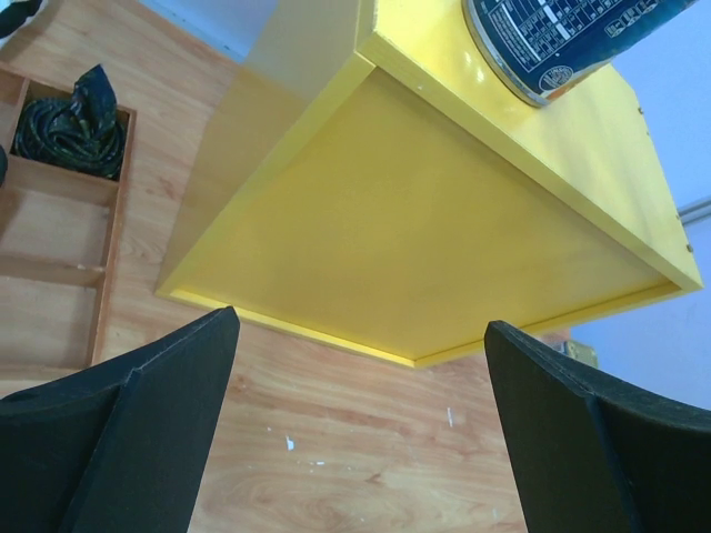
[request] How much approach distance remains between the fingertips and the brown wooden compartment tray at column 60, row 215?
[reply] 0.202 m
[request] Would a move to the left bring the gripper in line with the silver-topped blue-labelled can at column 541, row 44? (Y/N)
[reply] N
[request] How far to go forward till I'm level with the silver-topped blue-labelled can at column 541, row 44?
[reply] 0.151 m
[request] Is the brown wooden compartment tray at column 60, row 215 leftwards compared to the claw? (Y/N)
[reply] Y
